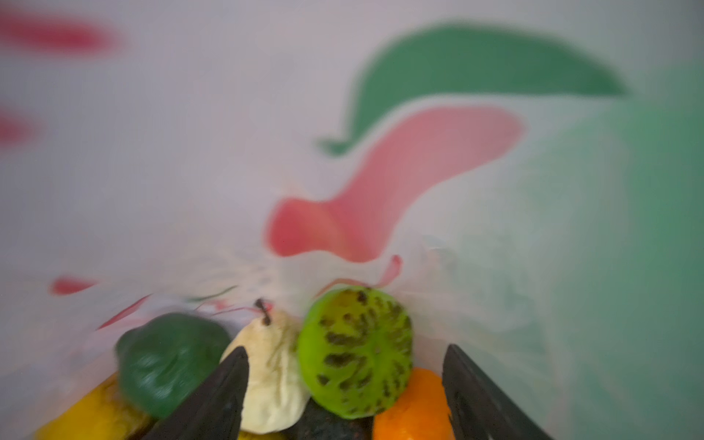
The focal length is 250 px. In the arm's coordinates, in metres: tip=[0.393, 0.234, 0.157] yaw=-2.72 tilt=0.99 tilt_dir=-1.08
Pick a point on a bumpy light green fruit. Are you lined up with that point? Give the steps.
Bumpy light green fruit: at (355, 340)
Going straight down, the gripper lands at: (353, 362)
Offset right in the picture: about 0.002 m
Offset up in the picture: about 0.011 m
Picture right, in the arm's axes = (cos(yaw), sin(yaw)) = (cos(-2.72), sin(-2.72)) = (-0.912, -0.409)
Picture up, in the arm's axes = (-sin(yaw), cos(yaw)) = (0.409, -0.912)
Move = offset right * picture right + offset up * picture up = 0.002 * (-0.912, -0.409) + 0.011 * (0.409, -0.912) = (0.003, -0.011) m
New position = tip + move = (0.393, 0.234) + (0.003, -0.011) = (0.396, 0.223) m
Distance to move = sqrt(0.003^2 + (-0.011)^2) = 0.011 m
Lined up (within 0.02 m)? 0.011 < 0.02, so yes
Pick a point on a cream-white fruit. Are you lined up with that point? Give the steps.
Cream-white fruit: at (277, 396)
Going straight down, the gripper lands at: (353, 362)
Offset right in the picture: about -0.052 m
Offset up in the picture: about -0.018 m
Picture right, in the arm's axes = (cos(yaw), sin(yaw)) = (cos(-2.72), sin(-2.72)) = (-0.912, -0.409)
Picture up, in the arm's axes = (-sin(yaw), cos(yaw)) = (0.409, -0.912)
Move = offset right * picture right + offset up * picture up = -0.052 * (-0.912, -0.409) + (-0.018) * (0.409, -0.912) = (0.040, 0.038) m
New position = tip + move = (0.393, 0.234) + (0.040, 0.038) = (0.433, 0.272) m
Distance to move = sqrt(0.040^2 + 0.038^2) = 0.055 m
Lined up (within 0.02 m)? 0.055 >= 0.02, so no
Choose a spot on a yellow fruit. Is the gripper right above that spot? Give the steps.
Yellow fruit: at (101, 417)
Going straight down, the gripper lands at: (353, 362)
Offset right in the picture: about -0.180 m
Offset up in the picture: about -0.031 m
Picture right, in the arm's axes = (cos(yaw), sin(yaw)) = (cos(-2.72), sin(-2.72)) = (-0.912, -0.409)
Picture up, in the arm's axes = (-sin(yaw), cos(yaw)) = (0.409, -0.912)
Move = offset right * picture right + offset up * picture up = -0.180 * (-0.912, -0.409) + (-0.031) * (0.409, -0.912) = (0.151, 0.102) m
New position = tip + move = (0.393, 0.234) + (0.151, 0.102) = (0.544, 0.336) m
Distance to move = sqrt(0.151^2 + 0.102^2) = 0.182 m
Lined up (within 0.02 m)? 0.182 >= 0.02, so no
